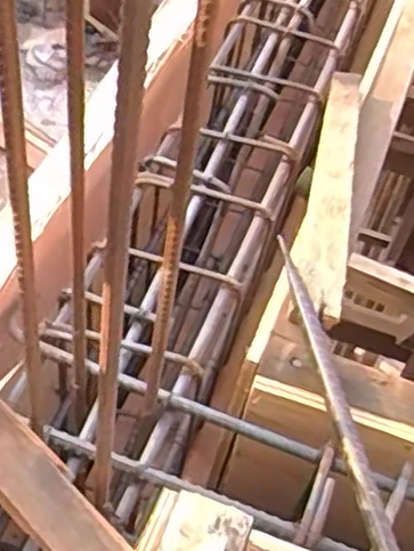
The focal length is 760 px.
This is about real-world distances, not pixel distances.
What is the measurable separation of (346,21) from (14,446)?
0.735m

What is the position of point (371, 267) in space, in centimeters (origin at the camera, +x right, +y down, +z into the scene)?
(27.3, -1.3, 127.1)

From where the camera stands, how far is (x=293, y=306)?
637 mm

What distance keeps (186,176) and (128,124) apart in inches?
5.51

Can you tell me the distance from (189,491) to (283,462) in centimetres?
17.3

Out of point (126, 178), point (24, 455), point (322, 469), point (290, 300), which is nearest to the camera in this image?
point (126, 178)

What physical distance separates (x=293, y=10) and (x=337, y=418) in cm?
59.3

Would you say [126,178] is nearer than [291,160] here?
Yes

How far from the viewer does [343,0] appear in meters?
1.018

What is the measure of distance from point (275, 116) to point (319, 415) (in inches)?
17.29

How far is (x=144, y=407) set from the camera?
590 mm

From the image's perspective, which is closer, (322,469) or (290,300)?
(322,469)

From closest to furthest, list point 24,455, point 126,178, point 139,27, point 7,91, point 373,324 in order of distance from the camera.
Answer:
point 139,27 → point 126,178 → point 7,91 → point 24,455 → point 373,324

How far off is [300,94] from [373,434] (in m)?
0.439

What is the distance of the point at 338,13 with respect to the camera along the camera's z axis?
1021 mm

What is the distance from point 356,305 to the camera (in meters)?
1.359

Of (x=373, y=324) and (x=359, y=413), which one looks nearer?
(x=359, y=413)

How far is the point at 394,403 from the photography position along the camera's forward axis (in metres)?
0.607

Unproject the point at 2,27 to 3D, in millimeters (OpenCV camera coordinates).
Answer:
(-83, -100, 301)

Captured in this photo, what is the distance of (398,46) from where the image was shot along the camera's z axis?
3.096ft

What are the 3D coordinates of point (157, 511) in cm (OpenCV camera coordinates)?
(-3.5, 16.6, 53.1)

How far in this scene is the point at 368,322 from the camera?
1351 mm

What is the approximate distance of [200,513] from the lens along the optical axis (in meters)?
0.528
